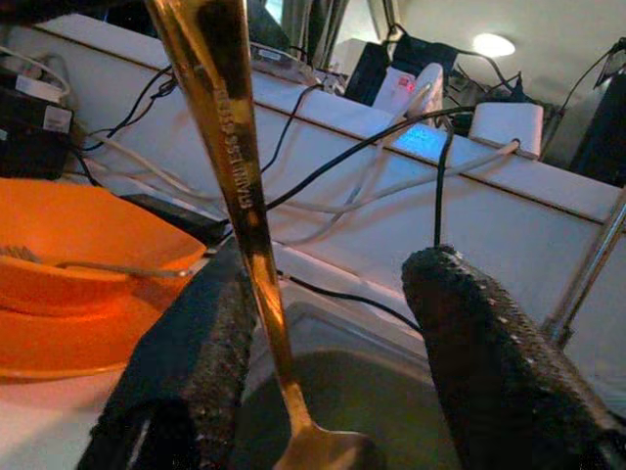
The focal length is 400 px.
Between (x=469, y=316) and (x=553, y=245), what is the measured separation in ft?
1.394

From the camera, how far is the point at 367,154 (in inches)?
18.39

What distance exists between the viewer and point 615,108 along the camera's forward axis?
0.480 metres

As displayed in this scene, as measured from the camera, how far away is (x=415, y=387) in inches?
15.37

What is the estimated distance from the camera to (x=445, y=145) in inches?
15.65

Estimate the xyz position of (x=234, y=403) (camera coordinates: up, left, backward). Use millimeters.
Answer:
(-29, 13, -65)

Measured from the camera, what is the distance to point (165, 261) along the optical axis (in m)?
0.323

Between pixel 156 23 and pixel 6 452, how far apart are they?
8.29 inches

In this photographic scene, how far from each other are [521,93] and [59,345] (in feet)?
1.527

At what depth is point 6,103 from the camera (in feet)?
1.626

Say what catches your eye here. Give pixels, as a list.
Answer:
- fork [88, 264]

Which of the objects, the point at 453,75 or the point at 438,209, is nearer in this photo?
the point at 438,209

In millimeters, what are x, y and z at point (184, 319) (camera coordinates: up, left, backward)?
(-16, 22, -68)

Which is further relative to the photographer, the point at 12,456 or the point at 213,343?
the point at 12,456

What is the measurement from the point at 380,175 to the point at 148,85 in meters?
0.353

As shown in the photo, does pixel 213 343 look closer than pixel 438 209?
Yes

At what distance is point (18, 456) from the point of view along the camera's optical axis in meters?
0.176

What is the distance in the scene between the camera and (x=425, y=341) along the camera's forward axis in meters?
0.091
